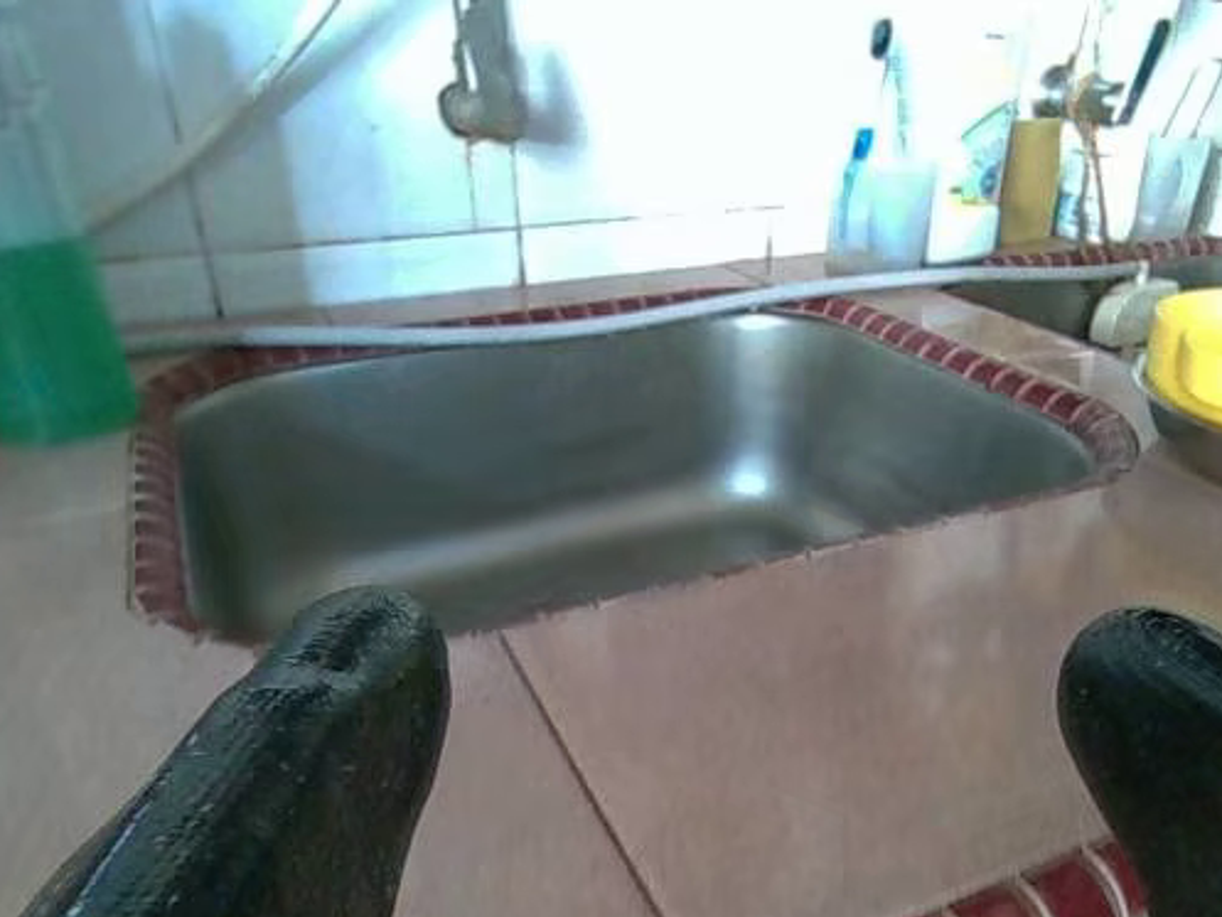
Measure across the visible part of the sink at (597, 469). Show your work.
Actual span ≈ 43.4 cm
Opposite edges: (133, 509), (1128, 424)
Span in pixels = √((1128 − 133)² + (509 − 424)²) = 999 px
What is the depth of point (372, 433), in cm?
59.2
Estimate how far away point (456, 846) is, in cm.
22.9
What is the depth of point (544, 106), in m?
0.64
